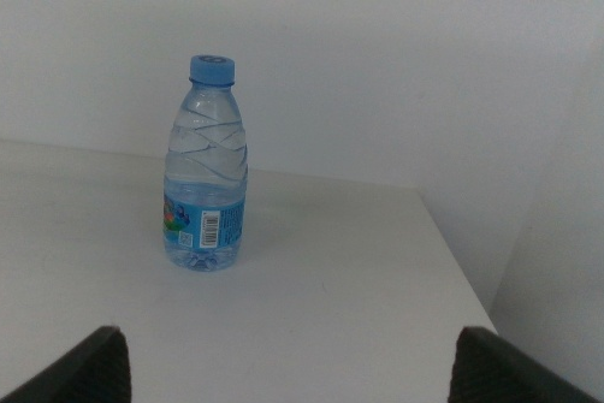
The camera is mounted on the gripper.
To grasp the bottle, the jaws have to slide left.
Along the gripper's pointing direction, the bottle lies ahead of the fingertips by 303 mm.
